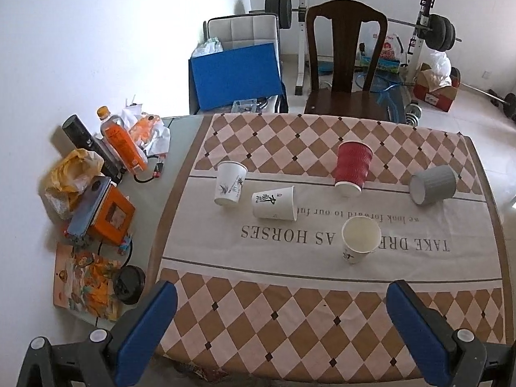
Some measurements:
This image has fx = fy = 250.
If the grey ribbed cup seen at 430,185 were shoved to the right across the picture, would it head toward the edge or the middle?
The edge
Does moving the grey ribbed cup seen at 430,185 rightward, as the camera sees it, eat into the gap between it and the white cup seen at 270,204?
No
